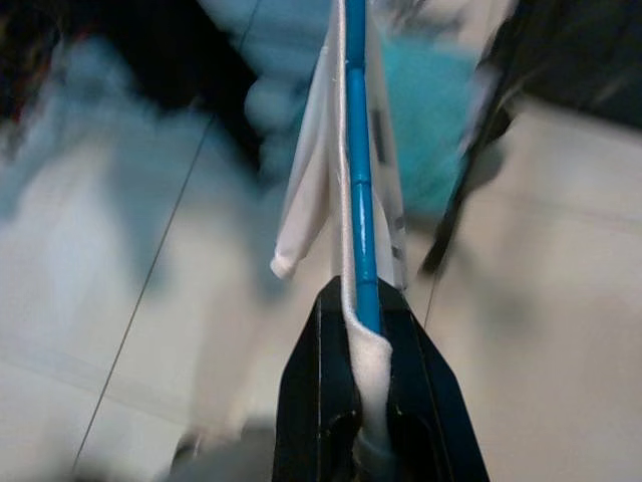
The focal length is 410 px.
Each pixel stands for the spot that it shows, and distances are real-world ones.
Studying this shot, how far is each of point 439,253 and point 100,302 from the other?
2.180 ft

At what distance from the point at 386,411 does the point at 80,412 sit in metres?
0.881

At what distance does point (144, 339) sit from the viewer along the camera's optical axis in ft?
2.542

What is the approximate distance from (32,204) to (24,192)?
4.0 centimetres

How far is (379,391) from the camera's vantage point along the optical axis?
6.7cm

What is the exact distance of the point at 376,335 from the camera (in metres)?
0.072

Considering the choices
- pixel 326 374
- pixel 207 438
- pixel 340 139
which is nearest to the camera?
pixel 326 374

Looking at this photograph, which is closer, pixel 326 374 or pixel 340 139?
pixel 326 374

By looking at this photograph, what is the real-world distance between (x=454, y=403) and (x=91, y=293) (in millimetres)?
894

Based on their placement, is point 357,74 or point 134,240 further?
point 134,240

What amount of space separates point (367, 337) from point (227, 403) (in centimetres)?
72.7

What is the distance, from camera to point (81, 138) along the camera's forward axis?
36.02 inches

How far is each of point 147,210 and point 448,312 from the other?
632mm

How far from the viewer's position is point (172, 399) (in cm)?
73.7

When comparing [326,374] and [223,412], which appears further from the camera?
[223,412]

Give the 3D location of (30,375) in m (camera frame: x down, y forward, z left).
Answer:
(0.272, 0.786, 0.563)

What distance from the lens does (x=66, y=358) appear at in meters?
0.785

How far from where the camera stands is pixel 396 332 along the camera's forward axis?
0.249 feet

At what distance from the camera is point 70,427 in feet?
2.459

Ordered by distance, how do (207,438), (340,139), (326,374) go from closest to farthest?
(326,374), (340,139), (207,438)

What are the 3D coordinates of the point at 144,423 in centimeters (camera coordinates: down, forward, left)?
(34.1, 73.3, 31.8)

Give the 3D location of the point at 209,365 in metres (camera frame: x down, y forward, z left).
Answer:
(0.237, 0.742, 0.203)

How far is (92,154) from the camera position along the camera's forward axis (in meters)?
0.898
